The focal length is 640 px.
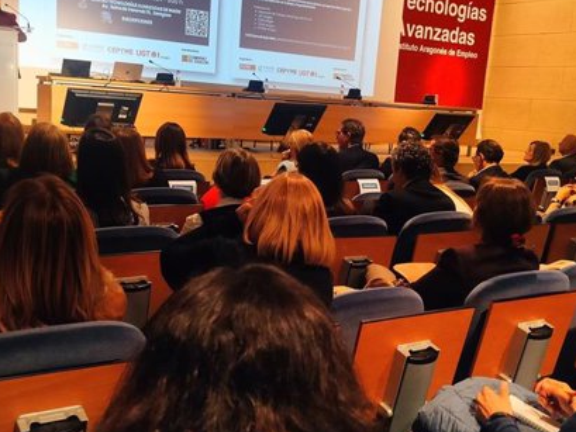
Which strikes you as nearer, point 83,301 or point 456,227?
point 83,301

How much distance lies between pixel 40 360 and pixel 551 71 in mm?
10120

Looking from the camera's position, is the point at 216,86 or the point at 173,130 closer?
the point at 173,130

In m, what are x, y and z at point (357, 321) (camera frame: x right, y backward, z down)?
(0.21, -1.92, 0.32)

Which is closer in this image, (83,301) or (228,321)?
(228,321)

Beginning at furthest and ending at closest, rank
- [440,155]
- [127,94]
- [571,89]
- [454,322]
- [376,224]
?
1. [571,89]
2. [127,94]
3. [440,155]
4. [376,224]
5. [454,322]

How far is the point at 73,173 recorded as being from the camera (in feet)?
10.3

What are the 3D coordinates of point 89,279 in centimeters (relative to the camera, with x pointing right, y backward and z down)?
(-50, -159, 16)

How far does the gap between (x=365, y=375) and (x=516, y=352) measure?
2.11 feet

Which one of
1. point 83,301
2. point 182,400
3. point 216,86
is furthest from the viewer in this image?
point 216,86

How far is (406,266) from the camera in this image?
2.79 m

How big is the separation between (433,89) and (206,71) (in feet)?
13.9

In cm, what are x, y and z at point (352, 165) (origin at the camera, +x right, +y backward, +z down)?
(53, -528, -42)

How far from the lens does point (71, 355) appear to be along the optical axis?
4.46 feet

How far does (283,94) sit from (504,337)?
6.06 meters

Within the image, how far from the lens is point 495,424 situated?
1.58 meters

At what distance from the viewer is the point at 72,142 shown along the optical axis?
659 cm

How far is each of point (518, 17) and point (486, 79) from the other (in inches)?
42.8

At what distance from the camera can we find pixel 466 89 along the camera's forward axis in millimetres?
10836

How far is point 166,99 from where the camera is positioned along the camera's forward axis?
273 inches

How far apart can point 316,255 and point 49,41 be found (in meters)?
5.88

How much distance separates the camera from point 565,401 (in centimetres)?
163

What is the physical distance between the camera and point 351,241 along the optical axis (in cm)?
292
